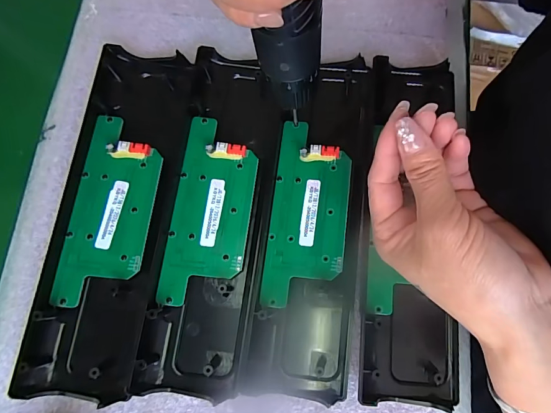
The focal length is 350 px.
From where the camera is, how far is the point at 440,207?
0.516ft

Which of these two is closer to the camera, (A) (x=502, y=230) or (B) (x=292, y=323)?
(A) (x=502, y=230)

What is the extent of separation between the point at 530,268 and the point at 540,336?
0.032 meters

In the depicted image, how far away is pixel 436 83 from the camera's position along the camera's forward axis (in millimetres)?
269

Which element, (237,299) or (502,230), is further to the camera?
(237,299)

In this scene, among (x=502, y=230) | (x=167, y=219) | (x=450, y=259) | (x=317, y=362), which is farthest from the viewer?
(x=167, y=219)

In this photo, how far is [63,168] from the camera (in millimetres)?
280

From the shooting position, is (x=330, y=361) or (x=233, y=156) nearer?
(x=330, y=361)

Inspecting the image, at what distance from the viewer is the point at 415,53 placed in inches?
11.28

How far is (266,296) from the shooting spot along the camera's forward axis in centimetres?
23.8

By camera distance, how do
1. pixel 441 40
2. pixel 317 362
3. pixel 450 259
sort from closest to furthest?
pixel 450 259 → pixel 317 362 → pixel 441 40

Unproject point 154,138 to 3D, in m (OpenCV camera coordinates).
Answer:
(-0.089, -0.051, 0.273)

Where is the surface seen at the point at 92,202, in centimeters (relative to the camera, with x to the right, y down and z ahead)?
(-12.9, -0.2, 26.2)

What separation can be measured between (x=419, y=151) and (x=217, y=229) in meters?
0.148

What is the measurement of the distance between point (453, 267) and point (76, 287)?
0.239 m

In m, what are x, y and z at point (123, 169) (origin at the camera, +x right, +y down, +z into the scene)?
(-0.109, -0.027, 0.266)

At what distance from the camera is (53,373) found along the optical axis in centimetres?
24.0

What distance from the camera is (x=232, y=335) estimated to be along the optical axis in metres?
0.243

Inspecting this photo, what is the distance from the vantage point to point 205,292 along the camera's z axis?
25.0cm

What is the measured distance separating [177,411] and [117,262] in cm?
10.8

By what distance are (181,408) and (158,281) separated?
0.086 metres

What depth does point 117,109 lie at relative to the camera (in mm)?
285

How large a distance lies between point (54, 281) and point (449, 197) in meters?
0.254
